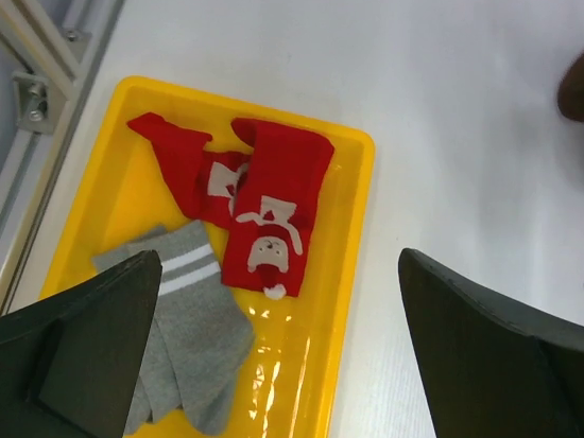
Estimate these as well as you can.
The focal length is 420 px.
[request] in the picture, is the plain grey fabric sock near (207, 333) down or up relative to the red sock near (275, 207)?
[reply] down
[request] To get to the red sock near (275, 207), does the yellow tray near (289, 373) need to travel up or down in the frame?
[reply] up
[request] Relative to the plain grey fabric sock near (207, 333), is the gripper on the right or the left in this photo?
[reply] right
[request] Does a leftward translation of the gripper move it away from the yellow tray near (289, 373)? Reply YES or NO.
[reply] YES
